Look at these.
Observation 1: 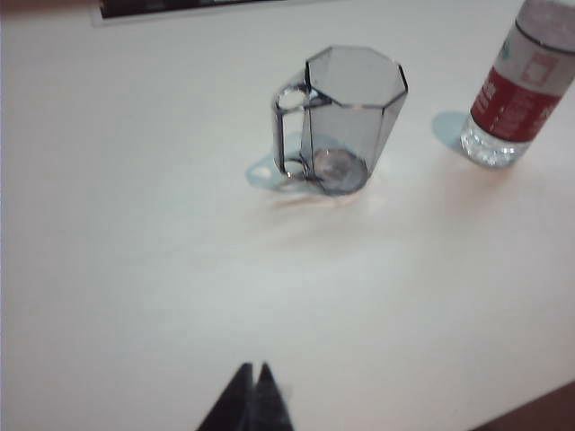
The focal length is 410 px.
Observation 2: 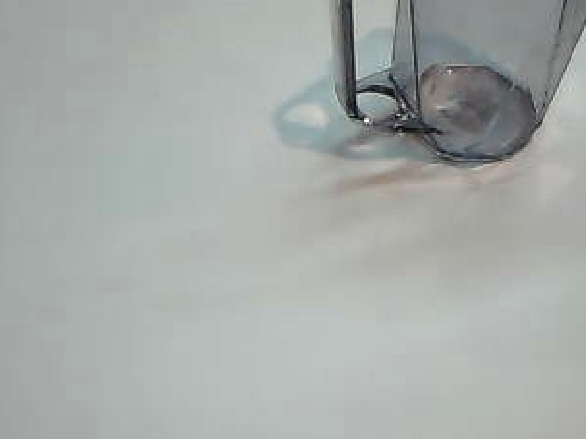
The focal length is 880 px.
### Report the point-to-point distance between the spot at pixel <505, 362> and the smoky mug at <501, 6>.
12.8 cm.

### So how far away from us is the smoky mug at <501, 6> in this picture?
30.1 cm.

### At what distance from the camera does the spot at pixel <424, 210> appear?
35.8 cm.

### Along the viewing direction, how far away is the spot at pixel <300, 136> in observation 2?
38.3 cm.

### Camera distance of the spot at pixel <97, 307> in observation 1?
29.6 cm.

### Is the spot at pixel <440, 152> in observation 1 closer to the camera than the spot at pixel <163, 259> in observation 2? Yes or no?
No.

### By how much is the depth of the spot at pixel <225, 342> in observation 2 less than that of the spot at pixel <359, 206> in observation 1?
5.0 cm.

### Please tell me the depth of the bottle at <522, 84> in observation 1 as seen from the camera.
34.5 cm.

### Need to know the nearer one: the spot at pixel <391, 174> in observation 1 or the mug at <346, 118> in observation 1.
The mug at <346, 118> in observation 1.

